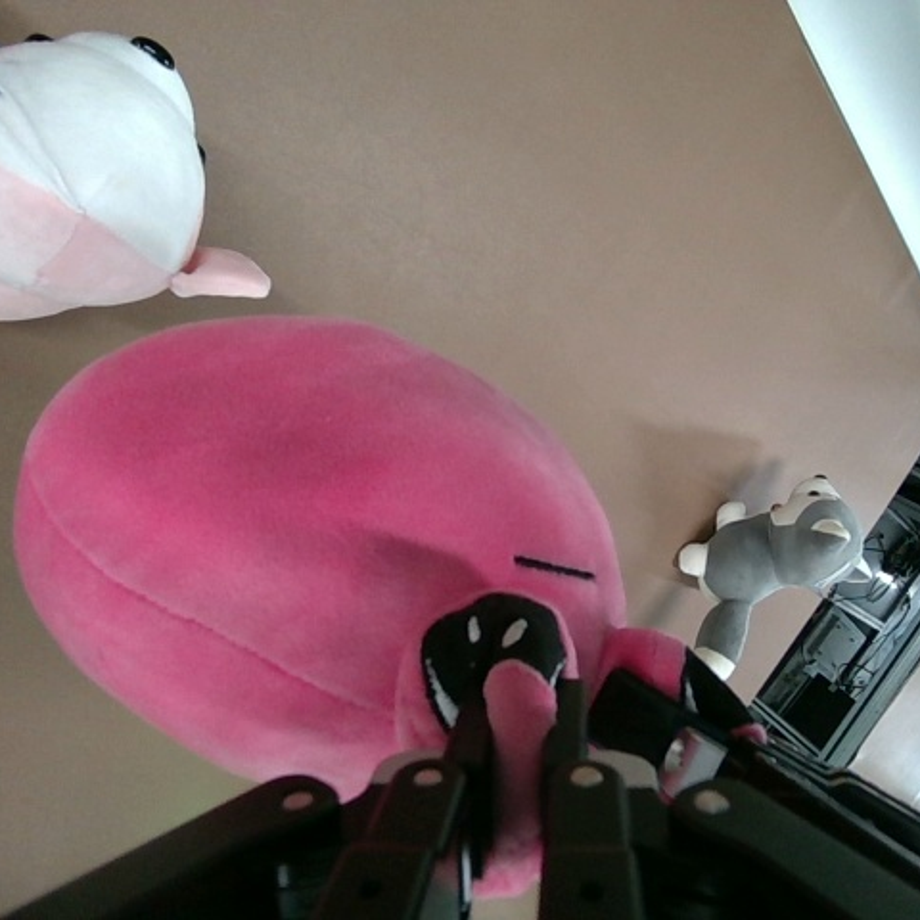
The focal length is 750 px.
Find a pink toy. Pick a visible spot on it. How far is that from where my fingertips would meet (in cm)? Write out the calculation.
Where the fingertips would meet: at (524, 749), depth ≈ 16.4 cm
Pink toy: at (278, 508), depth ≈ 18.1 cm
Ahead = object depth - fingertip depth = 18.1 - 16.4 = 1.7 cm
Right of the fingertips ≈ -6.1 cm
Down from the fingertips ≈ -5.2 cm
Distance = sqrt(ahead^2 + right^2 + down^2) = sqrt(1.7^2 + (-6.1)^2 + (-5.2)^2) = 8.2 cm
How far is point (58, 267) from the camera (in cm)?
28.8
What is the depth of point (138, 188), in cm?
28.9
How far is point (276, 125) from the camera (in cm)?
44.4
